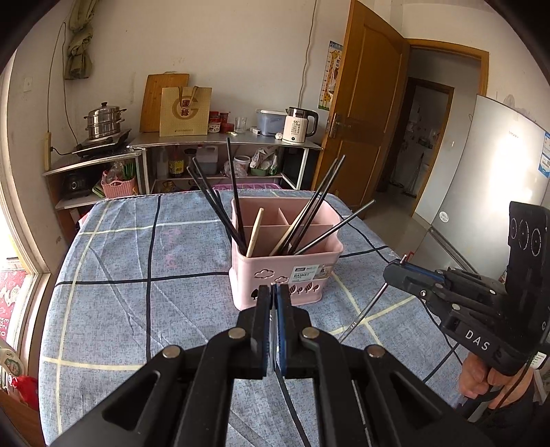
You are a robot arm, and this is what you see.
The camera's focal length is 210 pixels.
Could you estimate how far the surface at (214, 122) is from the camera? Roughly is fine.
49 inches
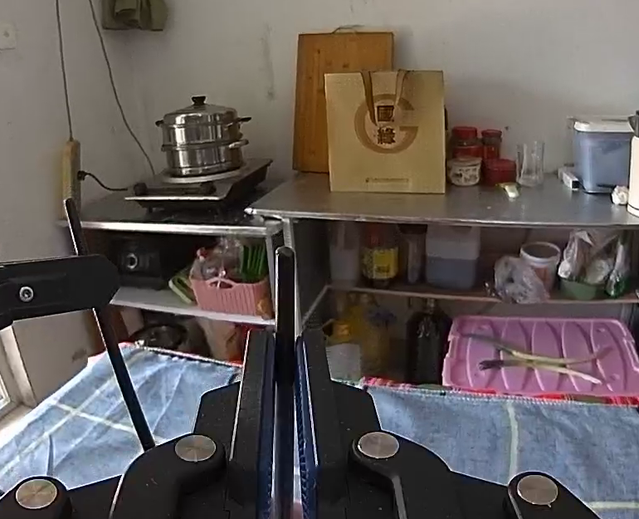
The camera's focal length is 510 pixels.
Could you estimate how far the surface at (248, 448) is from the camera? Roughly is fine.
3 inches
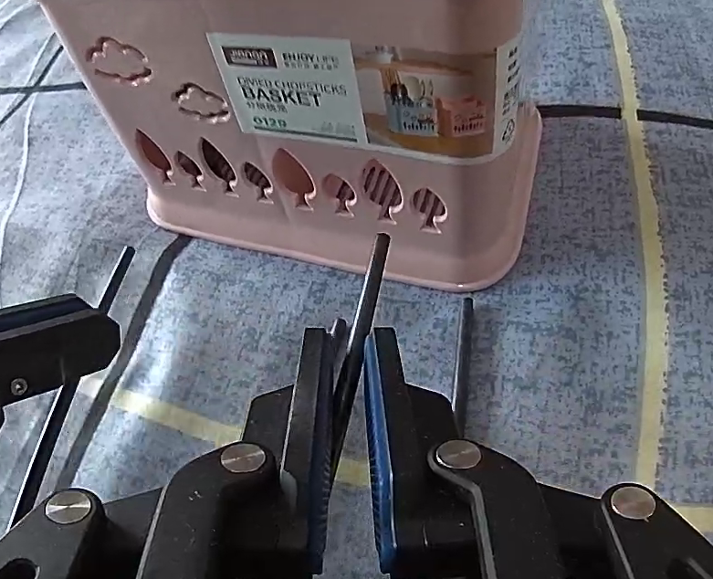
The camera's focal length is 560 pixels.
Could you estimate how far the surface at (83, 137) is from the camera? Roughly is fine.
10 inches
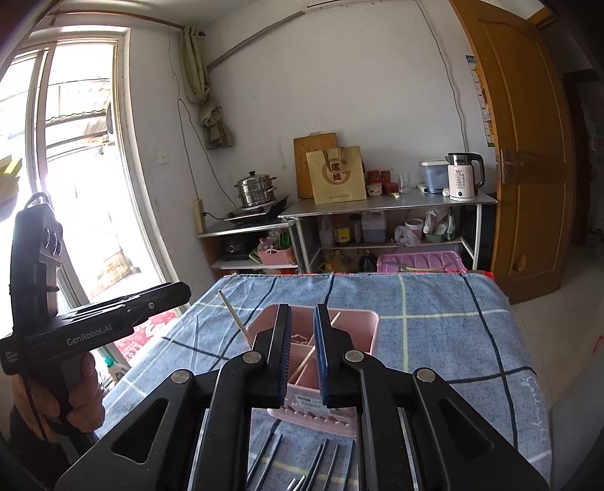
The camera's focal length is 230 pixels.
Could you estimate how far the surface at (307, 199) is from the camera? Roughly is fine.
61 inches
